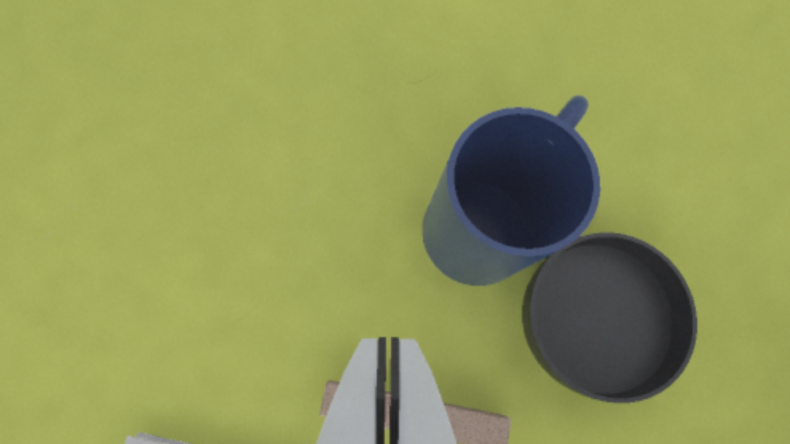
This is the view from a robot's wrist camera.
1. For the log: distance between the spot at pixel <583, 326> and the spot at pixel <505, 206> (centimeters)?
8.2
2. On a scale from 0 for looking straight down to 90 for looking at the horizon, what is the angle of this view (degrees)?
14
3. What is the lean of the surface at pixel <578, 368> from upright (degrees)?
90
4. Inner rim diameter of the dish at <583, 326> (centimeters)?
8.7
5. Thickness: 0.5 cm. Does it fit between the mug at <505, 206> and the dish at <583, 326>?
Yes
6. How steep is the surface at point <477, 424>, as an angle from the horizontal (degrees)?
0
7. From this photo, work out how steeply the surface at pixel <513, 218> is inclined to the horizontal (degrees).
1
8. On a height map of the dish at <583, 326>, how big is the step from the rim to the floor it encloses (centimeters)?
1.9
